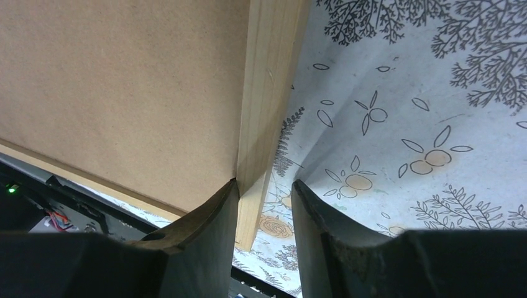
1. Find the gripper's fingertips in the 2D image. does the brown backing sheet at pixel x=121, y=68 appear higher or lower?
higher
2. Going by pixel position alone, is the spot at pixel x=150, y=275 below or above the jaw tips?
below
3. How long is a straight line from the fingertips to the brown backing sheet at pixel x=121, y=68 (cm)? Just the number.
9.1
